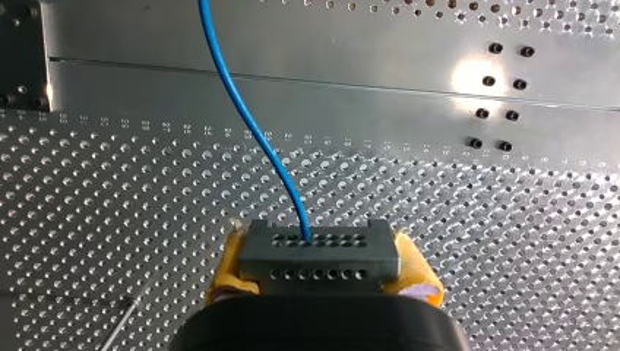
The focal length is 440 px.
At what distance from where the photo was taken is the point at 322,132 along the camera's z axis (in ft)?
1.43

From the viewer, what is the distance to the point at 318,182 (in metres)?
0.45

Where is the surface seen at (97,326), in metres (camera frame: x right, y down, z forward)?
(-0.244, 0.158, 0.503)

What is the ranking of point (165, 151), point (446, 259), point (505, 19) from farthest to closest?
point (446, 259) > point (165, 151) > point (505, 19)

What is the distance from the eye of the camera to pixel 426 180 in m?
0.45

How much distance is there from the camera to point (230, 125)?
1.421 ft

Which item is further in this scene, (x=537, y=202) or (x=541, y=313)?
(x=541, y=313)

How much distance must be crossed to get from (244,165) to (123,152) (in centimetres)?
12.1

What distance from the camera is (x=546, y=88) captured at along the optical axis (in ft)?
1.39

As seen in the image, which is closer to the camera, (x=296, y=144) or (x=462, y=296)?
(x=296, y=144)

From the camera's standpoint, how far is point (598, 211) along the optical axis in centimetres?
46.5

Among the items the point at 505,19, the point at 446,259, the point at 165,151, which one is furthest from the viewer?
the point at 446,259

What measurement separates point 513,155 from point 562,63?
0.10 meters

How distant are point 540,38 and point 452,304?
289 millimetres

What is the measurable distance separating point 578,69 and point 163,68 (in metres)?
0.39

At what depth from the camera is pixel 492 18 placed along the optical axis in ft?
1.33

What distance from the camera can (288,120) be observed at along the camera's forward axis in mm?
432

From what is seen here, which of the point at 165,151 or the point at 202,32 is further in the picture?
the point at 165,151

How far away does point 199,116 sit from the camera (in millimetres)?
430

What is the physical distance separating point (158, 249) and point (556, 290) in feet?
1.45

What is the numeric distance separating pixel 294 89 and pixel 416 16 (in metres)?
0.13

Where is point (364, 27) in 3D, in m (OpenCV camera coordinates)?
(0.049, -0.148, 0.406)

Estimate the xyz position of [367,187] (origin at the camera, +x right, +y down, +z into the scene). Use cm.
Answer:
(5.8, 0.0, 45.4)
